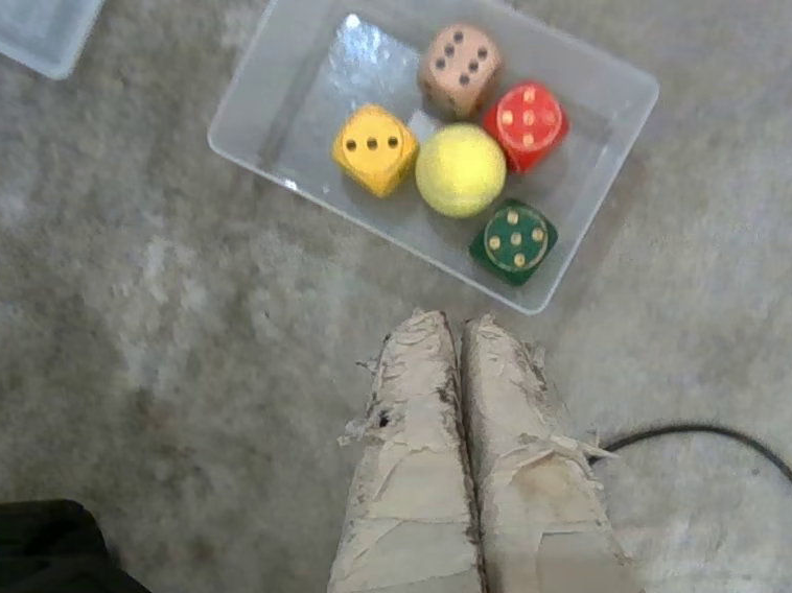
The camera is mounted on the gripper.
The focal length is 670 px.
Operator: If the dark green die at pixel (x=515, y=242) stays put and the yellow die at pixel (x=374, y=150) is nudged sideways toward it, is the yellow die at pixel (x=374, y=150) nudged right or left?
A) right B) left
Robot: A
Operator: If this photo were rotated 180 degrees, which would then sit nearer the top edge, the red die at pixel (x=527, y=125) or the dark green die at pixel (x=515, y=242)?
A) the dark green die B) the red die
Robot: A
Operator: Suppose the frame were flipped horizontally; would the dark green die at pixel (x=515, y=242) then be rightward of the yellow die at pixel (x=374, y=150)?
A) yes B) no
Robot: B
